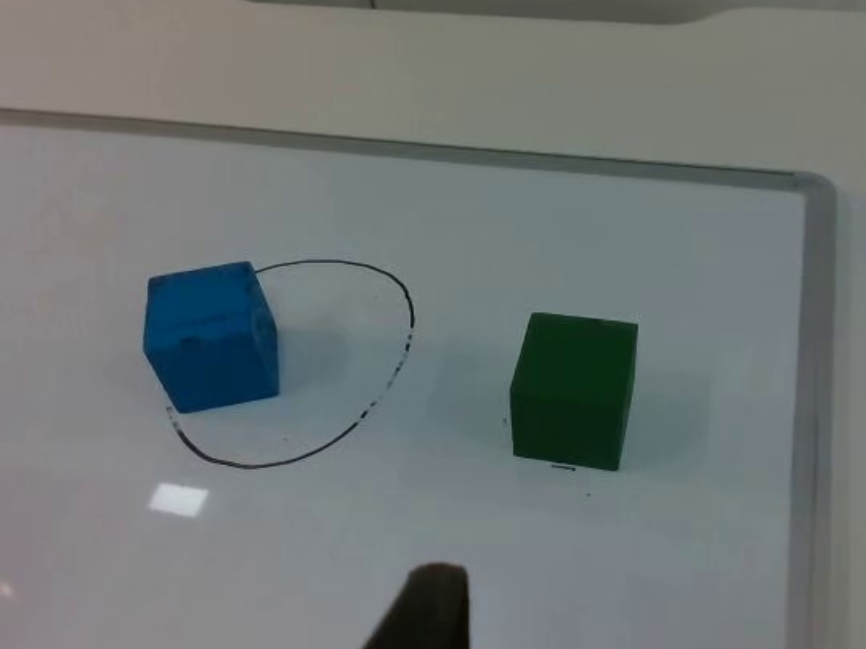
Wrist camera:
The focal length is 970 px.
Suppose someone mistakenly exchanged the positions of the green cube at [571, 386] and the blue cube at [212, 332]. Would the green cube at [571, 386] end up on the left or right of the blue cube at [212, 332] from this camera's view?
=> left
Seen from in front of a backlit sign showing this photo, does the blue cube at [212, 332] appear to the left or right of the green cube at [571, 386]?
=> left
